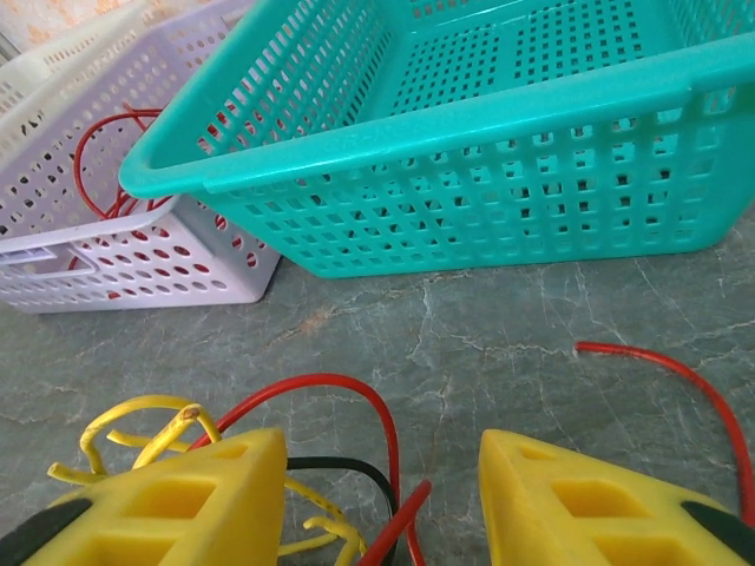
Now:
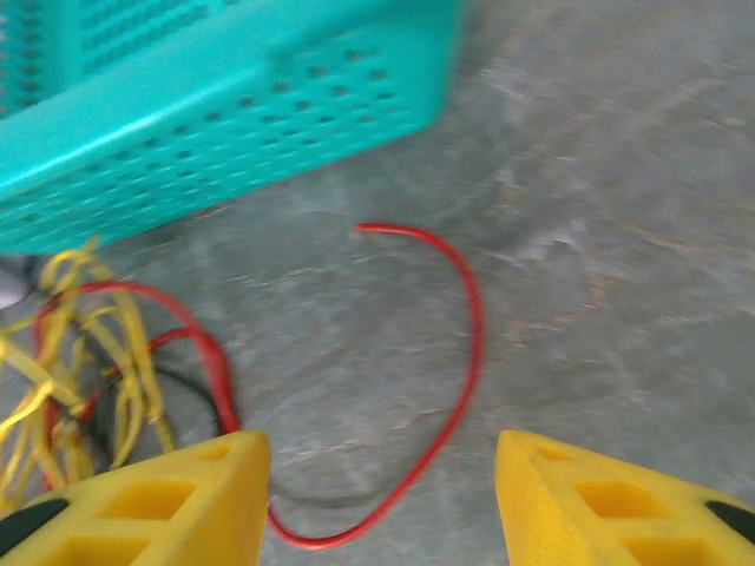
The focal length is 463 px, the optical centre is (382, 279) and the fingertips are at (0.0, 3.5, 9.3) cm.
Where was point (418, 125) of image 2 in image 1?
[688, 246]
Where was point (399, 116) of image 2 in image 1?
[685, 225]
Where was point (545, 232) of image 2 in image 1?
out of view
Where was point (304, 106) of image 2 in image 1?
[621, 181]
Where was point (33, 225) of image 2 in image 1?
[310, 228]
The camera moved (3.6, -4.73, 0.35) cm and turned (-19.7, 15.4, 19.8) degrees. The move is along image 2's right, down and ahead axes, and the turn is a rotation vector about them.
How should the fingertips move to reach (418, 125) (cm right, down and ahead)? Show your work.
Same point in image 1: (688, 246)
Lens distortion: small
With the camera's turn undone = (688, 246) rotated by (19.7, -15.4, -19.8) degrees = (504, 9)
Disparity in y = 9 − 125 = -116 px
Pixels from centre = 9 − 279 = -270 px
Depth = (focal length × move down − pixels from centre × move ahead) / disparity = (463 × (-4.73) − (-270) × 0.35) / (-116) = (-2189.99 − (-94.5)) / (-116) = -2095.49 / (-116) = 18.1 cm
Right of the camera = (x − centre x) × depth / focal length = (418 − 382) × 18.1 / 463 = 1.4 cm
Down from the camera = (y − centre y) × depth / focal length = (125 − 279) × 18.1 / 463 = -6.0 cm
Offset = (right, down, depth) − fingertips = (1.4, -6.0, 18.1) − (0.0, 3.5, 9.3) = (1.4, -9.5, 8.8) cm
Between the fingers? no
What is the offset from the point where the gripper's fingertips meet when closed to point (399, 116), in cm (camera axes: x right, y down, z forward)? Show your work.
Same point in image 1: (685, 225)
Lens distortion: small
With the camera's turn undone = (685, 225) rotated by (19.7, -15.4, -19.8) degrees = (497, -14)
Disparity in y = -14 − 116 = -130 px
Pixels from centre = -14 − 279 = -293 px
Depth = (focal length × move down − pixels from centre × move ahead) / disparity = (463 × (-4.73) − (-293) × 0.35) / (-130) = (-2189.99 − (-102.55)) / (-130) = -2087.44 / (-130) = 16.1 cm
Right of the camera = (x − centre x) × depth / focal length = (399 − 382) × 16.1 / 463 = 0.6 cm
Down from the camera = (y − centre y) × depth / focal length = (116 − 279) × 16.1 / 463 = -5.7 cm
Offset = (right, down, depth) − fingertips = (0.6, -5.7, 16.1) − (0.0, 3.5, 9.3) = (0.6, -9.2, 6.8) cm
Between the fingers? no
